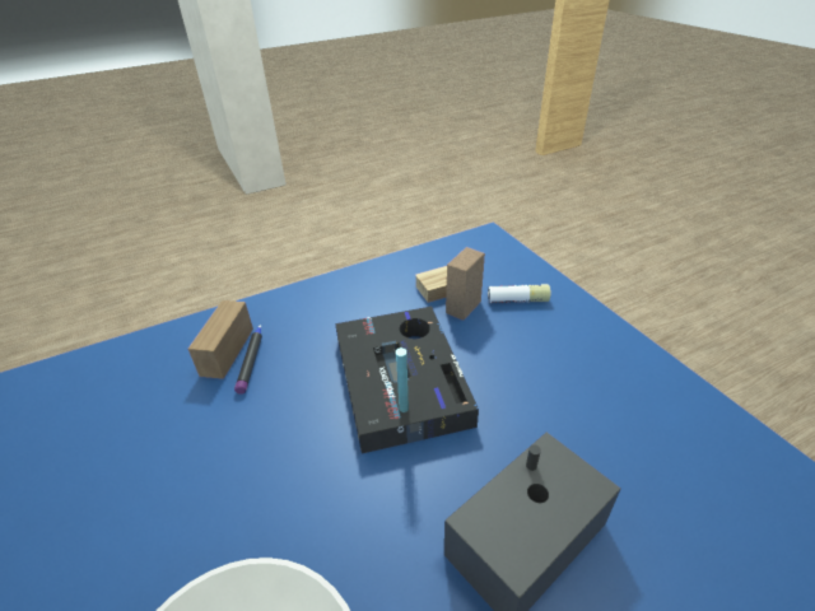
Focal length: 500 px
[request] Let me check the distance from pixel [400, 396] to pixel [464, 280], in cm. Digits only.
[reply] 15.3
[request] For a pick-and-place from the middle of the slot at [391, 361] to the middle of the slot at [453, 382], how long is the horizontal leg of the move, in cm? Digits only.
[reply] 5.9
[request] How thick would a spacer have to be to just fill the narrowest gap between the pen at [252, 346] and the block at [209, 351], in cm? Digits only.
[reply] 0.6
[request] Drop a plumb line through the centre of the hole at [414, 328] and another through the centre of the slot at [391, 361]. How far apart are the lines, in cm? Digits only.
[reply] 5.0
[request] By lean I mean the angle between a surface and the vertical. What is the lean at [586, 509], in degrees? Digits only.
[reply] 90
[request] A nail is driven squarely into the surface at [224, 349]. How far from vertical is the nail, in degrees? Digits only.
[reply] 89
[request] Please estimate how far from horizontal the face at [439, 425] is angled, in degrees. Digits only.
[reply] 90
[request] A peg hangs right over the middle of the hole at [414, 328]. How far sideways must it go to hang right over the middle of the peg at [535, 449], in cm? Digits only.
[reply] 18.5
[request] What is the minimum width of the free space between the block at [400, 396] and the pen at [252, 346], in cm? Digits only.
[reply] 7.7
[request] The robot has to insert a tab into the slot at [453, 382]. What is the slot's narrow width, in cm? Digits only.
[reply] 1.0
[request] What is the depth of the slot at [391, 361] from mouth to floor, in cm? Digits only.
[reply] 1.1
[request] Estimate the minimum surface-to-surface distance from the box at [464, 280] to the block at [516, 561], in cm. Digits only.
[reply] 18.2
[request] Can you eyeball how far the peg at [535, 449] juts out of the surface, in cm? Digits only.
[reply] 1.8
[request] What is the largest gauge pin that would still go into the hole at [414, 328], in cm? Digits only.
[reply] 3.0
